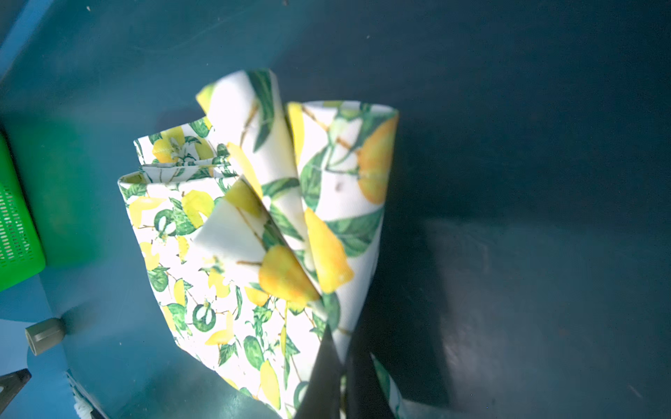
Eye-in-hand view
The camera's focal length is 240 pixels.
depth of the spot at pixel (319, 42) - 12.2 centimetres
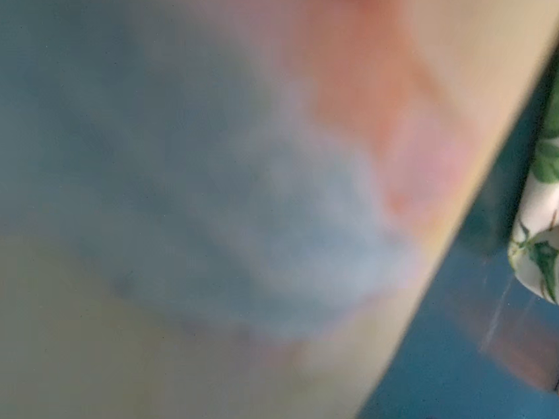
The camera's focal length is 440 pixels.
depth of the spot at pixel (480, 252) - 12.4 centimetres
